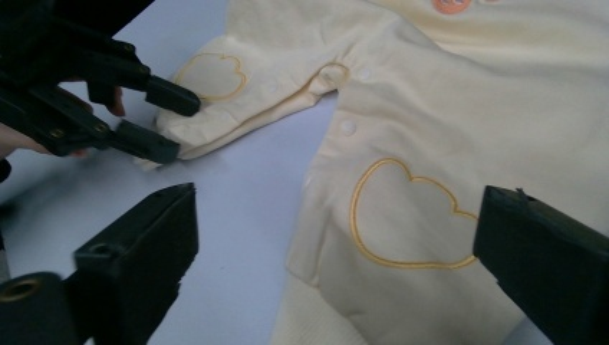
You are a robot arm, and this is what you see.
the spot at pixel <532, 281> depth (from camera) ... 6.9 cm
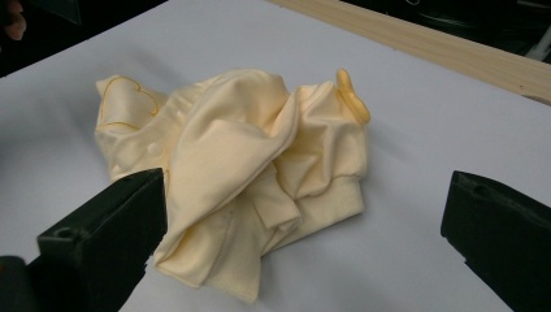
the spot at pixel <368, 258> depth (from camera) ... 19.3 cm
